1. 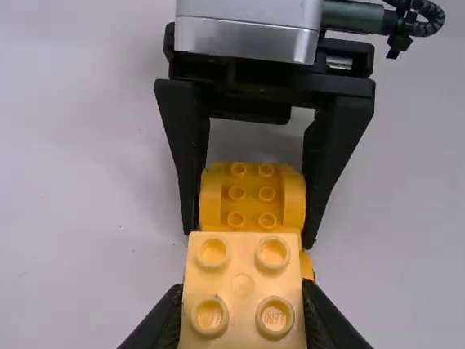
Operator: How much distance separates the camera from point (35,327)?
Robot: 6.2 inches
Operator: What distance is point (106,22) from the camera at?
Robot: 12.3 inches
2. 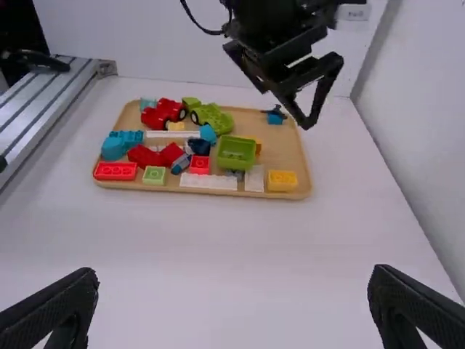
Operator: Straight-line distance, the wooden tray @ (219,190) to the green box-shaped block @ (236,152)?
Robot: 3.5 inches
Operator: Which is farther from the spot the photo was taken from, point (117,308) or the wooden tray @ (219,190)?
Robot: the wooden tray @ (219,190)
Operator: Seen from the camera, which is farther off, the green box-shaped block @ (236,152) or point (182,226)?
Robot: the green box-shaped block @ (236,152)
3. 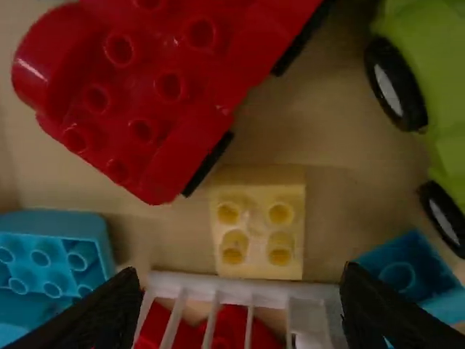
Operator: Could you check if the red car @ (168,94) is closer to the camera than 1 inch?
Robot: no
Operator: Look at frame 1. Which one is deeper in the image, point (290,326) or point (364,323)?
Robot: point (364,323)
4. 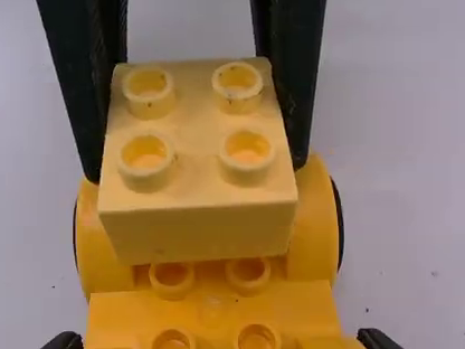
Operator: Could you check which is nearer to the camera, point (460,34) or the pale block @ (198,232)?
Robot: the pale block @ (198,232)
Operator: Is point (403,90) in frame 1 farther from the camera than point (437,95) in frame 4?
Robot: yes
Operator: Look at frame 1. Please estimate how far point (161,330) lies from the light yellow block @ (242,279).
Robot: 1.1 inches
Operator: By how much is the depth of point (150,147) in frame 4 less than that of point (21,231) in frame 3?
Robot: 1.6 inches
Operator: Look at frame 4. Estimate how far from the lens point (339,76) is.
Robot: 6.8 inches
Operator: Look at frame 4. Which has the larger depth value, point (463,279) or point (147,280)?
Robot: point (463,279)
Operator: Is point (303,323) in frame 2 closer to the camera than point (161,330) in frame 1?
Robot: no
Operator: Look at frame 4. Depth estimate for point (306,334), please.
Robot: 3.4 inches
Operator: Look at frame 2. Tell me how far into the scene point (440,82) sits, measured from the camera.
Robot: 19.4 inches
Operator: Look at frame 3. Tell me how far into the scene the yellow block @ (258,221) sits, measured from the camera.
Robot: 3.7 inches
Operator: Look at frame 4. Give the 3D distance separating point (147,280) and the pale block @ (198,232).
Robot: 1.0 inches
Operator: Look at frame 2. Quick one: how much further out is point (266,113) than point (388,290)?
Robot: 23.1 inches
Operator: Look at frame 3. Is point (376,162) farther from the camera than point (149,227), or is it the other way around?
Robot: point (149,227)
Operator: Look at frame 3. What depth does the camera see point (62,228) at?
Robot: 4.6 inches
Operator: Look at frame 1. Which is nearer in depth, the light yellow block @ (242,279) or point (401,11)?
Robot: the light yellow block @ (242,279)
